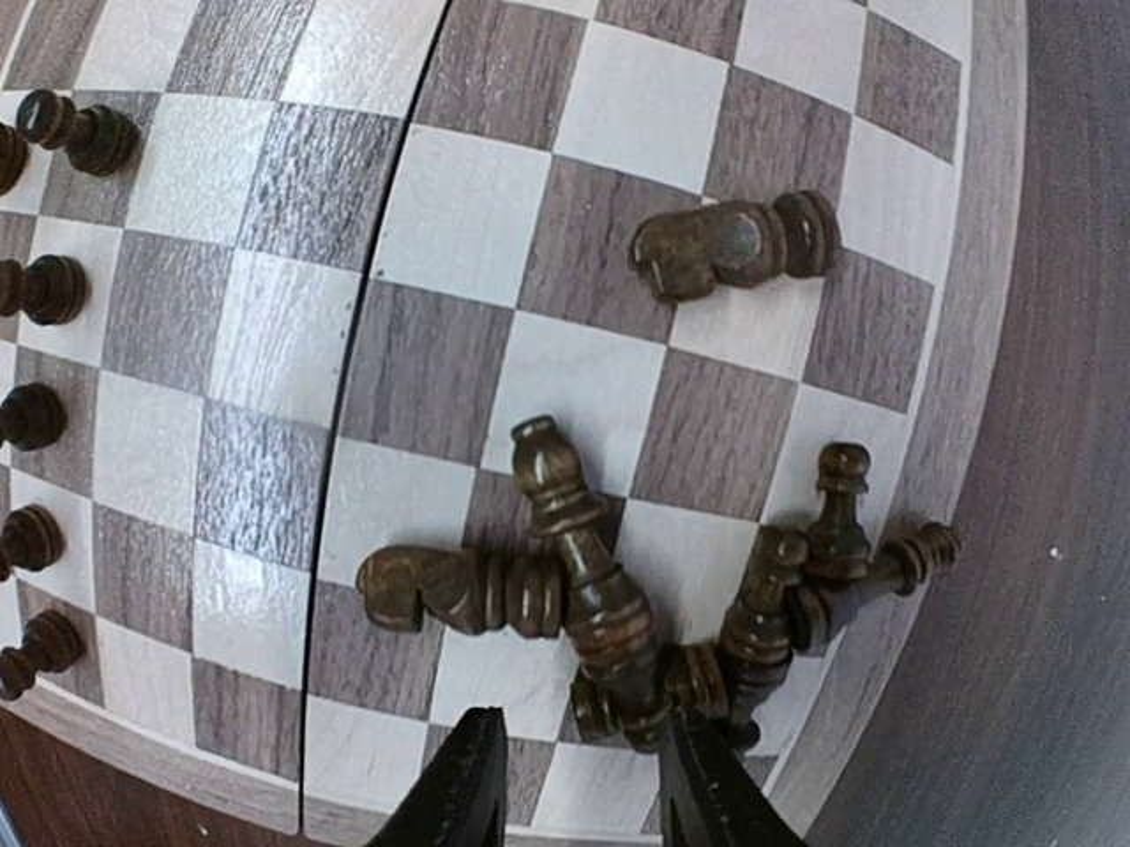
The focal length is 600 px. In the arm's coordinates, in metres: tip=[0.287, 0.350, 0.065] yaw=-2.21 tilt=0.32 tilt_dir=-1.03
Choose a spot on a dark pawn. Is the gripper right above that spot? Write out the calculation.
Dark pawn: pixel (96, 136)
Spot straight below the gripper: (565, 658)
Error right in the image ≈ -0.095 m
Error up in the image ≈ 0.114 m
Image right, in the arm's axes = (cos(yaw), sin(yaw)) = (cos(-2.21), sin(-2.21)) = (-0.597, -0.803)
Image up, in the arm's axes = (-sin(yaw), cos(yaw)) = (0.803, -0.597)
Move = error right * image right + error up * image up = -0.095 * (-0.597, -0.803) + 0.114 * (0.803, -0.597) = (0.148, 0.008) m
Goal = tip + move = (0.287, 0.350) + (0.148, 0.008) = (0.435, 0.358) m
Length of the move = sqrt(0.148^2 + 0.008^2) = 0.148 m
Lined up (within 0.02 m)? 0.148 >= 0.02, so no
